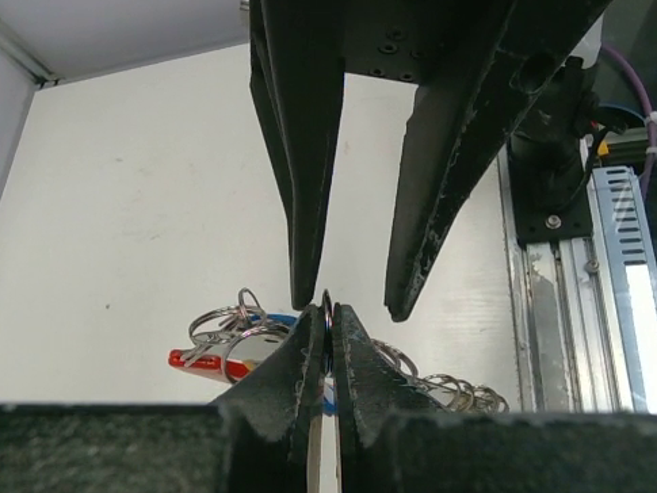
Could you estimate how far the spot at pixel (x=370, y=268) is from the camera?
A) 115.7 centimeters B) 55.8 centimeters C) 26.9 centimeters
B) 55.8 centimeters
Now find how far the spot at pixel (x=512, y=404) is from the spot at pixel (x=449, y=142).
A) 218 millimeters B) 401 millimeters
B) 401 millimeters
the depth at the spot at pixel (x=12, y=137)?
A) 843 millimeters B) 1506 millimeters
A) 843 millimeters
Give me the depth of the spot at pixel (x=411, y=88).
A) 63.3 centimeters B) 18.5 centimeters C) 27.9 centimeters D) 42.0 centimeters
A) 63.3 centimeters
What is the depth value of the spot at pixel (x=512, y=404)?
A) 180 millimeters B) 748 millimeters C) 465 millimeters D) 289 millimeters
C) 465 millimeters
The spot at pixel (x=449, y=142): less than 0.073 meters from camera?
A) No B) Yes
A) No
